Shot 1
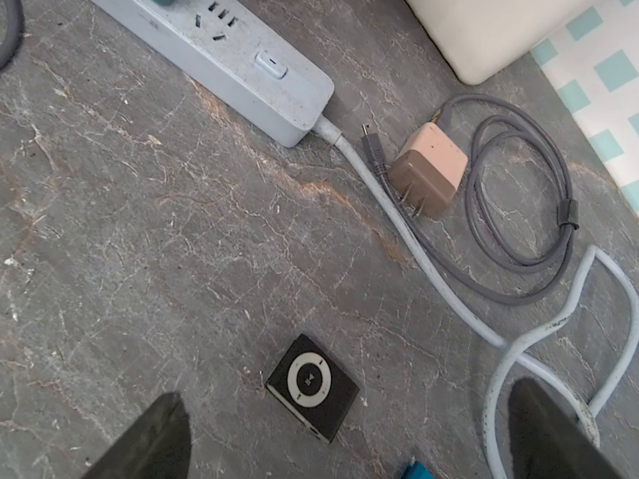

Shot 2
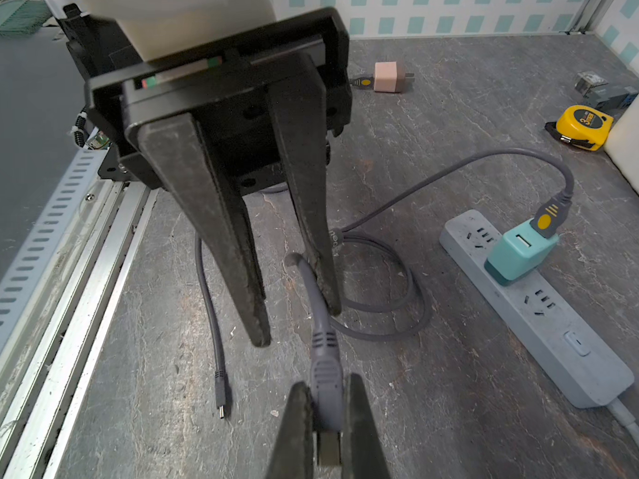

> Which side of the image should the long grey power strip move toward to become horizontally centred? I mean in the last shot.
left
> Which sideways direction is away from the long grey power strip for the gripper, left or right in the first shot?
right
